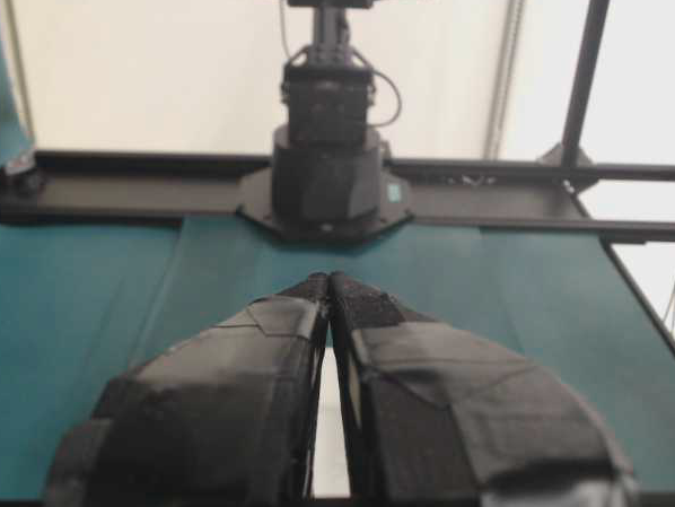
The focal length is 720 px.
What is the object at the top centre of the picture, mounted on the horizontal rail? It is a black robotic arm standing on a round base.
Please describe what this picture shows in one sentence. Two dark, tape-wrapped gripper fingers meet at their tips above a teal-covered surface, with a black robotic device mounted on a dark frame in the background.
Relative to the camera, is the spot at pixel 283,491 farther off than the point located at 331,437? no
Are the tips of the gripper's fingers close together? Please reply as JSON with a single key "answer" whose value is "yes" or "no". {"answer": "yes"}
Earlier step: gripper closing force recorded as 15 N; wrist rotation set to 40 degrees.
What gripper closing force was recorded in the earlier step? 15 N
